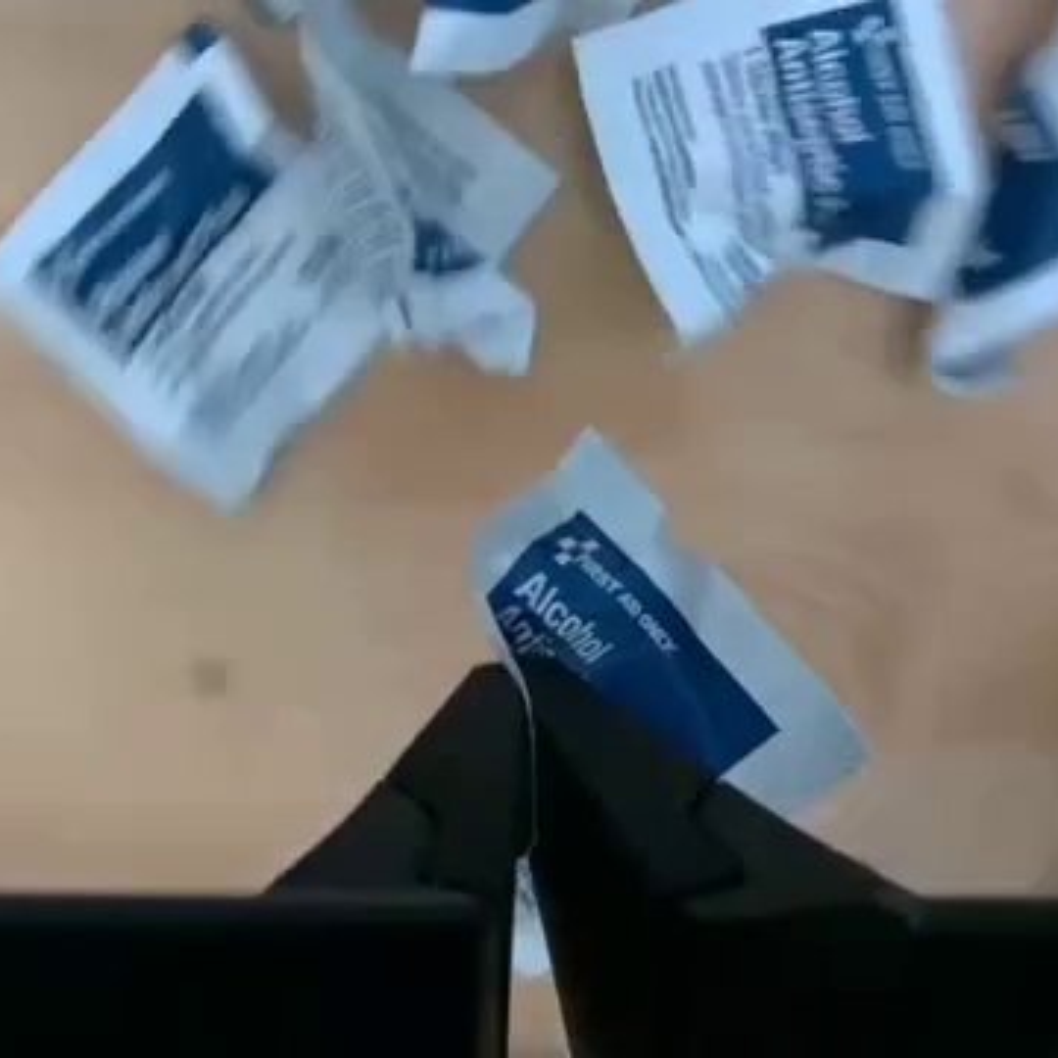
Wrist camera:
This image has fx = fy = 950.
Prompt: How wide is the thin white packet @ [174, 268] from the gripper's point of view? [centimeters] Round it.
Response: 5cm

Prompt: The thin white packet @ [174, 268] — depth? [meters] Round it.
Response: 0.14m

